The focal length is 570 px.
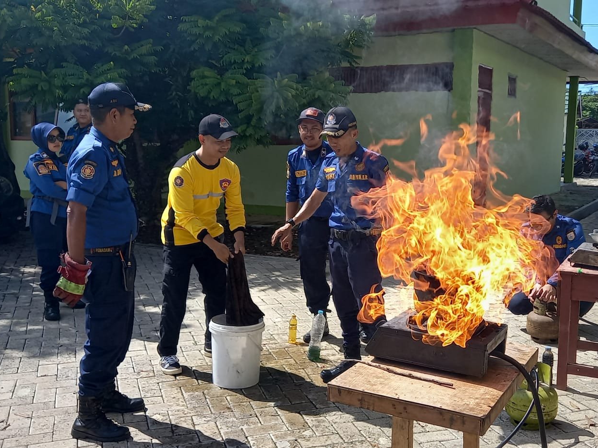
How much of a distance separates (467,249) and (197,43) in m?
6.62

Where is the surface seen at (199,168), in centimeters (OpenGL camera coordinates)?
(-78, 44, -450)

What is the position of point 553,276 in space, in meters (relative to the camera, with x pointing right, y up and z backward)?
(2.13, -0.44, -4.77)

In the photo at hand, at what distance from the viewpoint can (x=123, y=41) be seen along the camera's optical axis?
29.1ft

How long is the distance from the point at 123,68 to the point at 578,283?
6.74m

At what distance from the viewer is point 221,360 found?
435cm

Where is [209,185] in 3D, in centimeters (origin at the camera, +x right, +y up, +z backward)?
(-72, 30, -455)

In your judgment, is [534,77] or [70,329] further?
[534,77]

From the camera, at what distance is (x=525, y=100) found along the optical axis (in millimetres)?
13395

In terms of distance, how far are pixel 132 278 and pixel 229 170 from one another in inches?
54.7

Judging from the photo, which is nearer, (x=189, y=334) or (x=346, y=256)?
(x=346, y=256)

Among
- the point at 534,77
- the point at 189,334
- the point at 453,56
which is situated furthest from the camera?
the point at 534,77

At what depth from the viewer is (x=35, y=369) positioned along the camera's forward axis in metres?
4.69

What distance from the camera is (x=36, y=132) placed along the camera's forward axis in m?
6.26

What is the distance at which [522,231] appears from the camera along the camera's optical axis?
203 inches

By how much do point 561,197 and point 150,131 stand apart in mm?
11711

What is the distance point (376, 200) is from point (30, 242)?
8.07 meters

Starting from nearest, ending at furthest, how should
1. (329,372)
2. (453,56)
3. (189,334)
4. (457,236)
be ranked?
1. (457,236)
2. (329,372)
3. (189,334)
4. (453,56)

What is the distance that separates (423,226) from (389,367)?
0.83 metres

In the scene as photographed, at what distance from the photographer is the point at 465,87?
33.0 ft

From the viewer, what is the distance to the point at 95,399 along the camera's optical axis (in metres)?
3.60

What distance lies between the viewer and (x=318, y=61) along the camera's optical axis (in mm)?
8914

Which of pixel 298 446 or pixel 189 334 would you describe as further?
pixel 189 334
